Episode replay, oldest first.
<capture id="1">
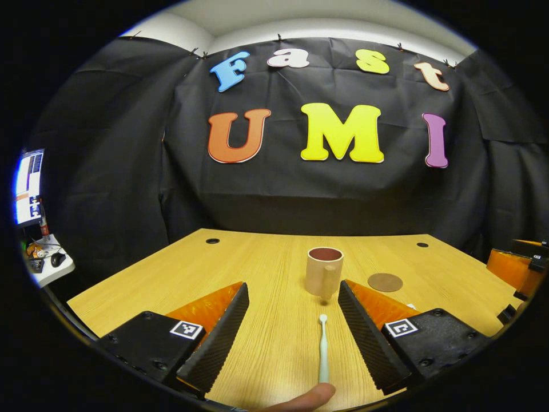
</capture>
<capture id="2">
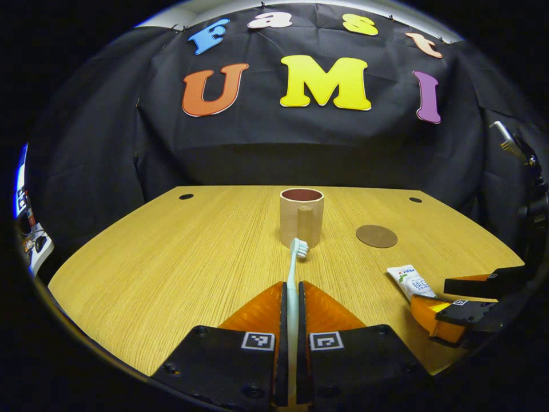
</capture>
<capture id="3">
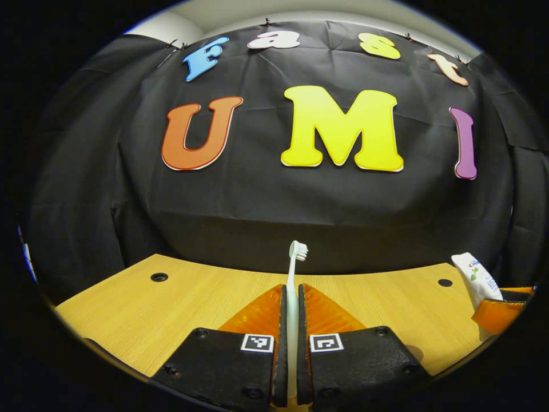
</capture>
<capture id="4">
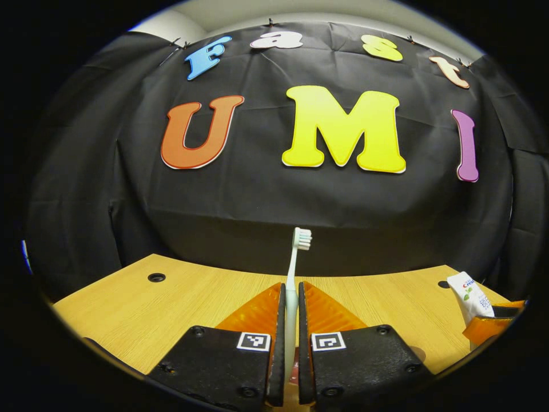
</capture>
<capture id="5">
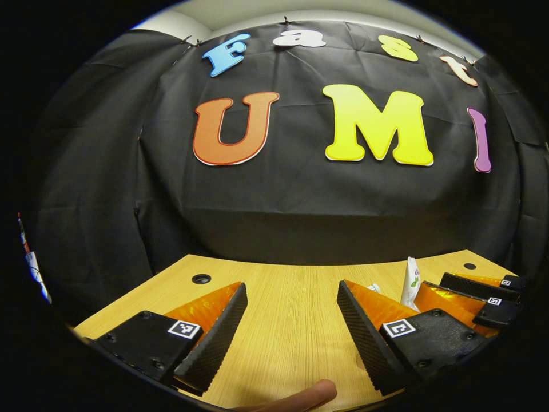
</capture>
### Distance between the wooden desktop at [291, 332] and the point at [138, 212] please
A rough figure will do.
roughly 647 mm

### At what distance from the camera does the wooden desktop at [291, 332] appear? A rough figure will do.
roughly 226 mm

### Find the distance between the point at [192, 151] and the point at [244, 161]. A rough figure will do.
roughly 193 mm

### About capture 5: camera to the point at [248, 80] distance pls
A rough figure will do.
roughly 492 mm

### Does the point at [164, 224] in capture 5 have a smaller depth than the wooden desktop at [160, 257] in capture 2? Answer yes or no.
no

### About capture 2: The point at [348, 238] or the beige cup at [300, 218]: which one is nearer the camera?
the beige cup at [300, 218]

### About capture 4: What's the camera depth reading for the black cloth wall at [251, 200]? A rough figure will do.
roughly 472 mm

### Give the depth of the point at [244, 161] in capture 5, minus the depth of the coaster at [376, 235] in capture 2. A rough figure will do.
196 mm

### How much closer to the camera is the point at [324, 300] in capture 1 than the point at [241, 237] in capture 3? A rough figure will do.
199 mm

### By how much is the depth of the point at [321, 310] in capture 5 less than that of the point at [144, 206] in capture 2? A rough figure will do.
203 mm

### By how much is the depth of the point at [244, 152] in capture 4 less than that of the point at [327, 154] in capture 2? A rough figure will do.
141 mm

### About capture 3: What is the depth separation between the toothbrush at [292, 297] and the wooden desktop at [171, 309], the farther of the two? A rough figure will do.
roughly 147 mm

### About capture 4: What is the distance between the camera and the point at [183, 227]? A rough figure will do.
roughly 499 mm

